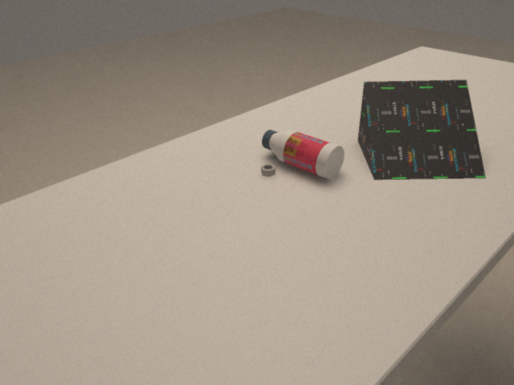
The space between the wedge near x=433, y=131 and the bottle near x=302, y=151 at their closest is 4 centimeters.
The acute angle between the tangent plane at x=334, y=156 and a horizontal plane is 89°.
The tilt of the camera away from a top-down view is 58°.
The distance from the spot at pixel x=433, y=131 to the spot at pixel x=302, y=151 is 20 centimeters.
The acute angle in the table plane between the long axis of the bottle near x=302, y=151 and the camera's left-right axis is 42°.
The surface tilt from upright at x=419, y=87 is 52°.
